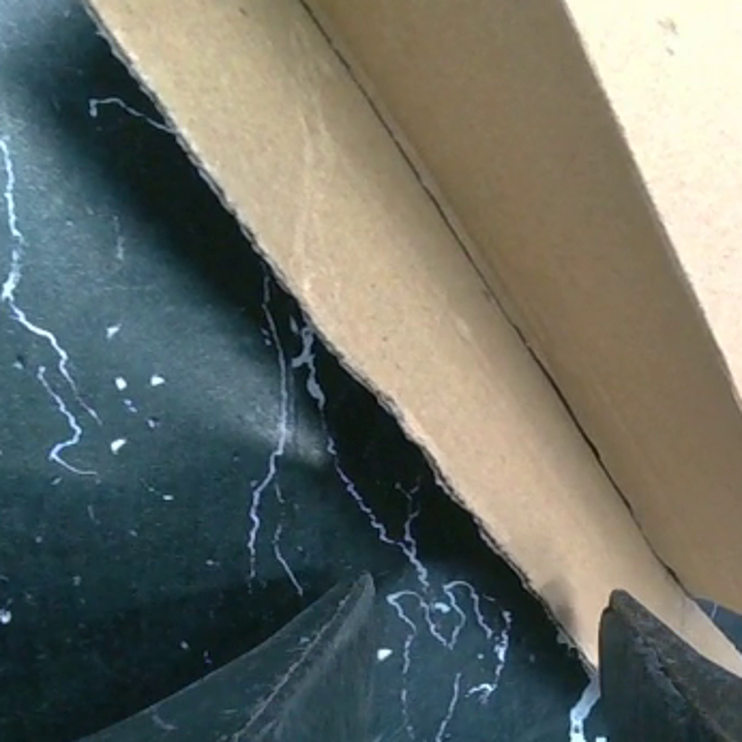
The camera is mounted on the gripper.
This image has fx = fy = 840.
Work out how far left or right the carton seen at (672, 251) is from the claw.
1.0 in right
